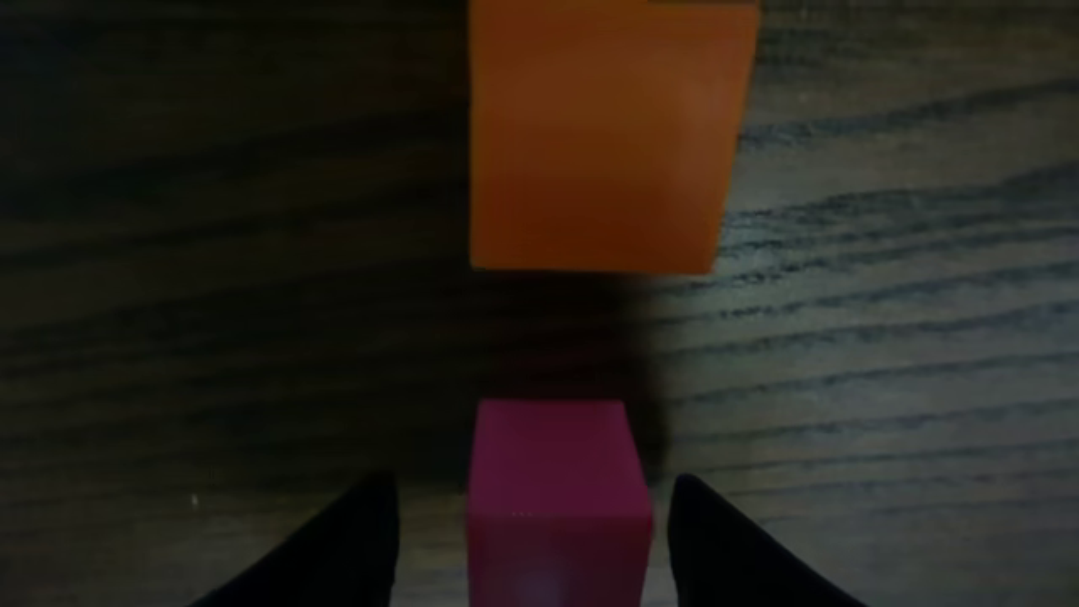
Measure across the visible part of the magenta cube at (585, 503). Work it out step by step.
Real size: about 2.5 cm
Opposite edges: (467, 503), (649, 503)
Apparent size = 649 - 467 = 182 px
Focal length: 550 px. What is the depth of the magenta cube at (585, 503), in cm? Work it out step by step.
Depth = focal length * real size / apparent size = 550 * 2.5 / 182 = 7.6 cm
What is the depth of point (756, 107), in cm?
7.7
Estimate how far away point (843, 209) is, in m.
0.083
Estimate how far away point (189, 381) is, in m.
0.095
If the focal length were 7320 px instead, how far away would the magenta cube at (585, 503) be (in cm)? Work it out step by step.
Depth = focal length * real size / apparent size = 7320 * 2.5 / 182 = 100.5 cm
